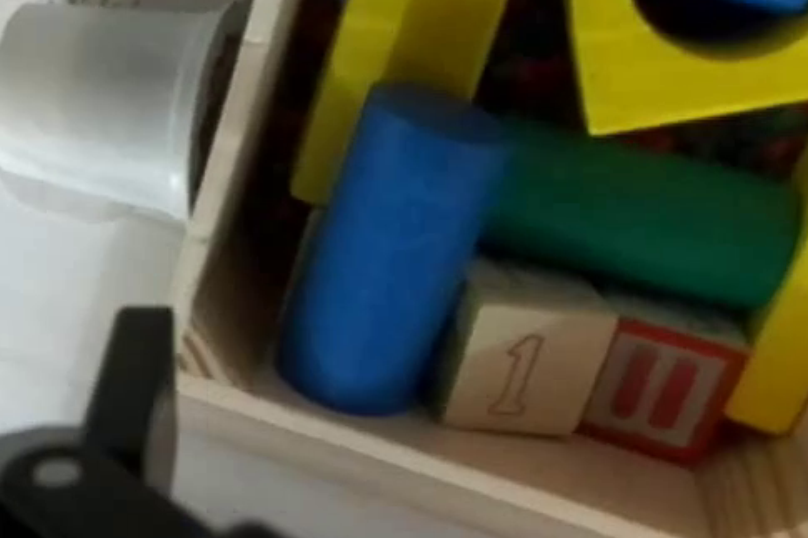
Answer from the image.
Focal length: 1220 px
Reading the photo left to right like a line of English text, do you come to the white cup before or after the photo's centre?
Before.
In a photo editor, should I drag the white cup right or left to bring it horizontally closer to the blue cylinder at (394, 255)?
Right.
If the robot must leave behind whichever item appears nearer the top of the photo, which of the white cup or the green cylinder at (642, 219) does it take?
The green cylinder.
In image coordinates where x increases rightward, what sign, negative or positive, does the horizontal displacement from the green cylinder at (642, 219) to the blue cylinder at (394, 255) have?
Negative.
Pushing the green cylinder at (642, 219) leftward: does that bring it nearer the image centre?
Yes.
